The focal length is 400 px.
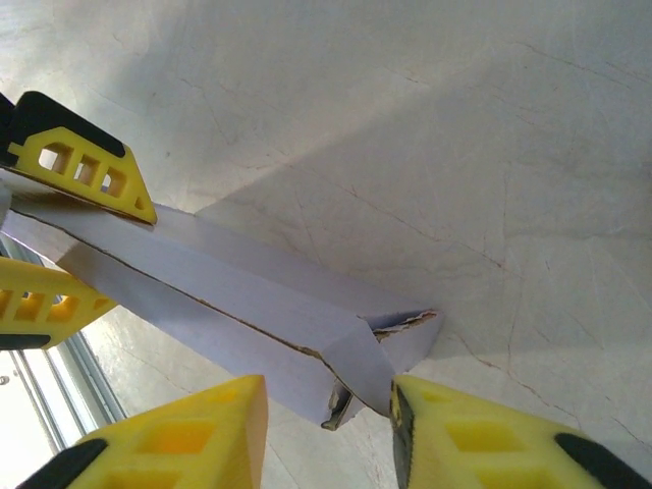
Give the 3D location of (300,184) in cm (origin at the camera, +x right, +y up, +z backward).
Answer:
(-1.5, 4.2, -27.8)

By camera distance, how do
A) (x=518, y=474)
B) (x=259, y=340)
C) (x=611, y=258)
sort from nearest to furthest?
(x=518, y=474), (x=259, y=340), (x=611, y=258)

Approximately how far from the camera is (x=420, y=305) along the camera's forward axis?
234 mm

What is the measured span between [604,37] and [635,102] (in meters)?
0.04

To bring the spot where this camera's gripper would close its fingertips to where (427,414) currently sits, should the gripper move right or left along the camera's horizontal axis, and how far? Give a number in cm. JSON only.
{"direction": "right", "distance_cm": 1.8}

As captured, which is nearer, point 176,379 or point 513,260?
point 513,260

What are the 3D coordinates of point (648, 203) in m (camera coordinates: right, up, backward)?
(0.160, 0.021, -0.194)

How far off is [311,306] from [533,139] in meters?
0.18

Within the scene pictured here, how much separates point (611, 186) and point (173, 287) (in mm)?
212

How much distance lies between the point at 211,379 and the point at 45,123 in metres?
0.21

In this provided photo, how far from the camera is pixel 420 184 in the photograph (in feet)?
0.80

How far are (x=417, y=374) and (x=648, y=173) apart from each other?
157mm

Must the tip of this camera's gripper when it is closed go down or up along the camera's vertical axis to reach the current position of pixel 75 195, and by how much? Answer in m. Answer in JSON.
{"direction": "up", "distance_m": 0.055}

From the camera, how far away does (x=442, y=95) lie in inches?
9.54

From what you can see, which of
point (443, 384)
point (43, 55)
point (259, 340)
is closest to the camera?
point (259, 340)

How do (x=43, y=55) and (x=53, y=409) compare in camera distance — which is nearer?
(x=53, y=409)

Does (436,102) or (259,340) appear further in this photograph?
(436,102)

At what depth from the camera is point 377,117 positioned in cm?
25.9

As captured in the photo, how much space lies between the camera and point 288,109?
0.29 meters

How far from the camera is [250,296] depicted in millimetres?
115

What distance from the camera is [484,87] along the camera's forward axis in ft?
0.76

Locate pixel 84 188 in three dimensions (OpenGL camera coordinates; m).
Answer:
(-0.091, 0.022, -0.153)

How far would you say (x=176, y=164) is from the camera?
32.9cm

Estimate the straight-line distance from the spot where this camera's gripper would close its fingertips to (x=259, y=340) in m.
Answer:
0.03

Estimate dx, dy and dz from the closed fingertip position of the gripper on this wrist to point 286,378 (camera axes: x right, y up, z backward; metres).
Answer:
(-0.011, -0.001, -0.017)

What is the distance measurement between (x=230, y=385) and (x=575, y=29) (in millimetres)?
252

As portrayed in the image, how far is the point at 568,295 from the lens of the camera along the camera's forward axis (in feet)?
0.67
